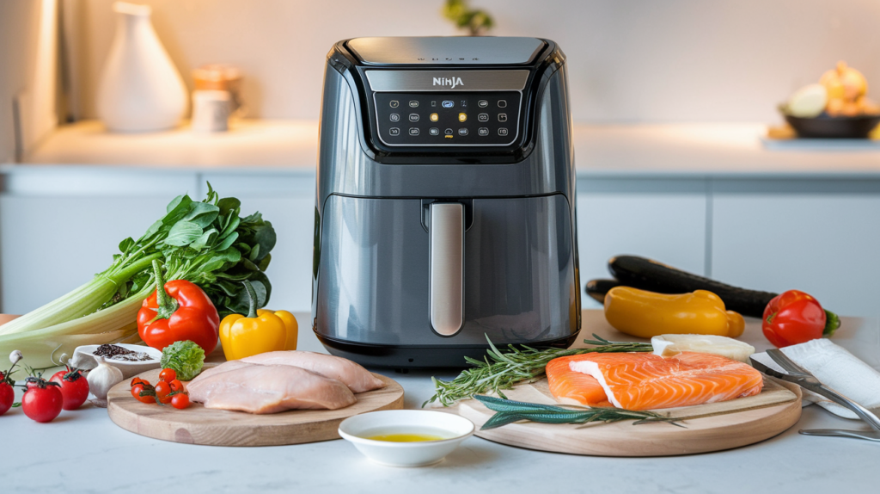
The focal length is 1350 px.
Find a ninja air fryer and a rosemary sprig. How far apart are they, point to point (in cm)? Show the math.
Ninja air fryer: pixel (443, 200), depth ≈ 124.0 cm
Rosemary sprig: pixel (513, 369), depth ≈ 120.3 cm
Gap in the image plane ≈ 16.3 cm
Depth gap = 124.0 - 120.3 = 3.7 cm
Total distance = √(gap in the image plane² + depth gap²) = √(16.3² + 3.7²) = 16.7 cm
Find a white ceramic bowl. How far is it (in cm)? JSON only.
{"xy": [406, 426], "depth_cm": 108.0}
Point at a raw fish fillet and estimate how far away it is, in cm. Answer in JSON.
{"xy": [667, 378], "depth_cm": 114.5}
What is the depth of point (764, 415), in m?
1.123
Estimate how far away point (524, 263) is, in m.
1.255
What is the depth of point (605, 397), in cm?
114.7
